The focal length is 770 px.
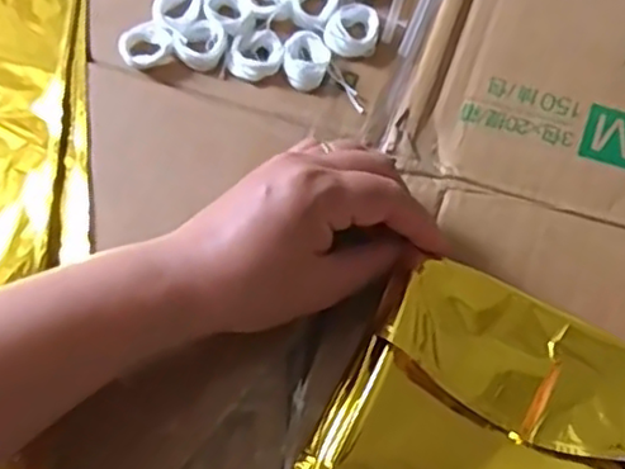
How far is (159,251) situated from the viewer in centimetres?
33.7

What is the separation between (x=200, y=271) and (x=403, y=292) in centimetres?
9.2

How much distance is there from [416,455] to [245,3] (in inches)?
10.51

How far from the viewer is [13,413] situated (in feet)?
0.991

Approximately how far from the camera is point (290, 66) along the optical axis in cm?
43.4

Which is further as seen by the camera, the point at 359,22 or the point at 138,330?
the point at 359,22

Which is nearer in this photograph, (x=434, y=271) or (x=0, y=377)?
(x=0, y=377)

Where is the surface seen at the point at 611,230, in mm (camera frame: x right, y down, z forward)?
(150, -2, 385)

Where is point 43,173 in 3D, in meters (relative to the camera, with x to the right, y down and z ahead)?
(-0.138, -0.029, 0.415)

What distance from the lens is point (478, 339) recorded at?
13.49 inches

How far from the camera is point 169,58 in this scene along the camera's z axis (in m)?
0.445

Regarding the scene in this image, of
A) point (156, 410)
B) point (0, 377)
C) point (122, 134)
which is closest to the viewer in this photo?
point (0, 377)

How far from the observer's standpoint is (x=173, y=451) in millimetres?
357

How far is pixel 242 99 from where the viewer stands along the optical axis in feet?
1.439

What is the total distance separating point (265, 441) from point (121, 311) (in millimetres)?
97

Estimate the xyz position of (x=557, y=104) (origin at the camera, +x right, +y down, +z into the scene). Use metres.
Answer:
(0.131, -0.068, 0.421)

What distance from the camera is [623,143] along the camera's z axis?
0.406 metres

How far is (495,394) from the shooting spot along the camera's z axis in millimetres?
335

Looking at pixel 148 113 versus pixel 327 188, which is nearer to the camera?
pixel 327 188

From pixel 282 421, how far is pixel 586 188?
194mm

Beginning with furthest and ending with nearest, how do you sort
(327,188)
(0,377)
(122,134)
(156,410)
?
1. (122,134)
2. (156,410)
3. (327,188)
4. (0,377)

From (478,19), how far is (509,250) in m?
0.142

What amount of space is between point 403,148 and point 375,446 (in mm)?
160
